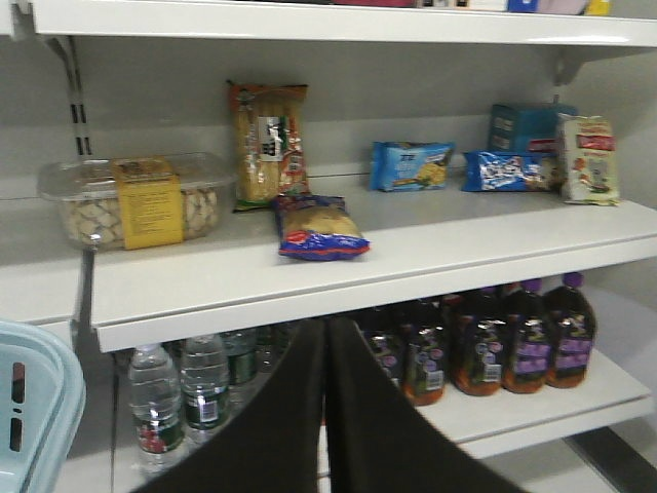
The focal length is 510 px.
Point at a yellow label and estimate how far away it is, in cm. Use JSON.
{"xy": [147, 180], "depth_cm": 63.9}
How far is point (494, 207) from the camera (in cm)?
88.3
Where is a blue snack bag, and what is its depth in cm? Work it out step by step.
Position in the image: (404, 166)
Opposite edges: (372, 166), (446, 166)
Apparent size = 446 − 372 = 74 px
Physical size ≈ 14.1 cm
Distance from the camera = focal length × physical size / apparent size = 510 × 14.1 / 74 = 97.2 cm
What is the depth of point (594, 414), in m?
0.873
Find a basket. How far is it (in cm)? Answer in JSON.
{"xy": [42, 382], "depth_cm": 36.9}
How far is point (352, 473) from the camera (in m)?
0.062
